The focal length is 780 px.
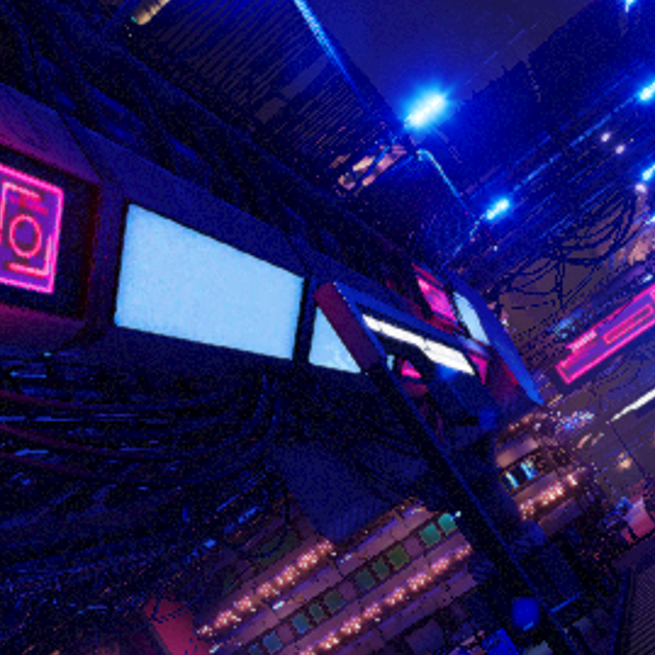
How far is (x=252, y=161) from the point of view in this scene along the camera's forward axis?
15.7 m

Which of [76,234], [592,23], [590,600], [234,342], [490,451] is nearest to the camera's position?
[76,234]

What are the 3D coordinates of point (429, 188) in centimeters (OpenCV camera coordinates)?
(284, -349, 2172)

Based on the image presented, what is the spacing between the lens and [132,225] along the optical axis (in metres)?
9.94

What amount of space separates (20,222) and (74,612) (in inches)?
1266

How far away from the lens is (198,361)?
11572 millimetres

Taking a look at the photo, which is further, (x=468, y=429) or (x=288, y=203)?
(x=468, y=429)

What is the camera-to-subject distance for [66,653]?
124ft

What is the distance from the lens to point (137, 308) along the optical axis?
33.2ft

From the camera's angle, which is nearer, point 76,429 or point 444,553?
point 76,429

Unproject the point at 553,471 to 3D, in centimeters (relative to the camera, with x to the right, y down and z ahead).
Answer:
(1322, 832, 4380)

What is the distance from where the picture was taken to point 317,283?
14162 mm

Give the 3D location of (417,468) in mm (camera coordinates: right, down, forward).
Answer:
(3327, 5254, 28598)

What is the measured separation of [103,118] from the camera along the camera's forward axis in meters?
10.9

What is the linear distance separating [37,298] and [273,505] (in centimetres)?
2725

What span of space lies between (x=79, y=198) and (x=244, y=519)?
90.4 feet

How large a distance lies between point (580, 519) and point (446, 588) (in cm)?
895

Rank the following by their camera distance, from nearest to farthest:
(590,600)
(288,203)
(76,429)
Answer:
(76,429), (288,203), (590,600)

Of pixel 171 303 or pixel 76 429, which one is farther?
pixel 76 429

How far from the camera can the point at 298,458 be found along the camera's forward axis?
104ft

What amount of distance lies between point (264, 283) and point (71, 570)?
1511cm

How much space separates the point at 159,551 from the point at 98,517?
376 cm

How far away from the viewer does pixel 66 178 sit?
9008mm
